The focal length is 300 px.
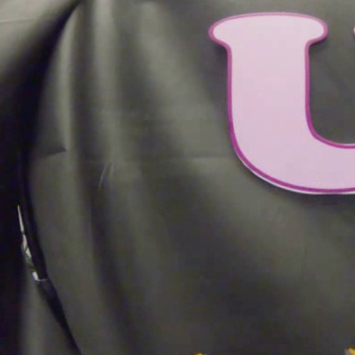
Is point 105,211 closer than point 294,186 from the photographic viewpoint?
No

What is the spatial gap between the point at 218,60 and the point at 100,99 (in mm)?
164

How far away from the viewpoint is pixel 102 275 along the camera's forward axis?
0.35 meters

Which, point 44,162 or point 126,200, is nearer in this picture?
point 44,162

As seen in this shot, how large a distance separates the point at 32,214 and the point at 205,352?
33.5cm

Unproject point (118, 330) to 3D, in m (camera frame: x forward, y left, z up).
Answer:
(0.347, 0.095, -0.224)

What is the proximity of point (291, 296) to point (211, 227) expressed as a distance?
6.14 inches

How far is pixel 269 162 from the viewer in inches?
13.85

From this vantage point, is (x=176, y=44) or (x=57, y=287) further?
(x=176, y=44)

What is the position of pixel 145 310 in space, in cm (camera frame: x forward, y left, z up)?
(37.6, 5.6, -20.6)

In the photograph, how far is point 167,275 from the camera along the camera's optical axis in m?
0.38

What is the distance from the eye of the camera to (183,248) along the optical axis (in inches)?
14.86

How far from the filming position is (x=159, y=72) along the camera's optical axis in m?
0.39

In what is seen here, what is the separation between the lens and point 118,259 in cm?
37.7

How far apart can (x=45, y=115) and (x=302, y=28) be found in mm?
346

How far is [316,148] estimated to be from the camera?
1.097 ft

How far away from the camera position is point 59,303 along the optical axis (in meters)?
0.35

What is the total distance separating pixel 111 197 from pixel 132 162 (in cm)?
5.8

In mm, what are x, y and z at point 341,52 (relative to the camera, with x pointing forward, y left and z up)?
(317, -188, 204)

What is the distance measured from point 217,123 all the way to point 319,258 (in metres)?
0.24

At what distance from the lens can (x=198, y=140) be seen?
37.5 centimetres
